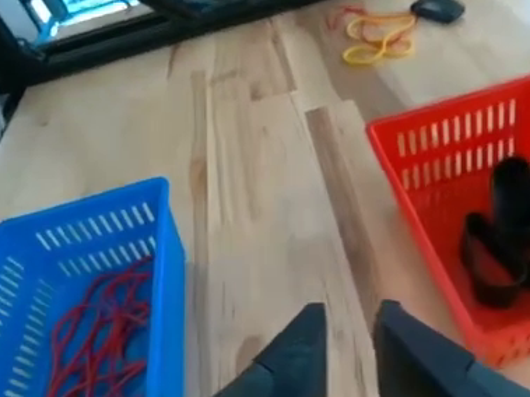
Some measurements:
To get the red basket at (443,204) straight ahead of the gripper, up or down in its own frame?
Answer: You'd move down.
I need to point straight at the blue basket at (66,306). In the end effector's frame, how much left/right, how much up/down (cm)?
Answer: It's 17.1cm left and 8.6cm down.
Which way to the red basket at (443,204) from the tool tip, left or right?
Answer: Right, that's it.
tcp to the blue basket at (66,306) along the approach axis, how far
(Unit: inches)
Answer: About 6.5in.
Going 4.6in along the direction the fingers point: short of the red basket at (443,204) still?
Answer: yes
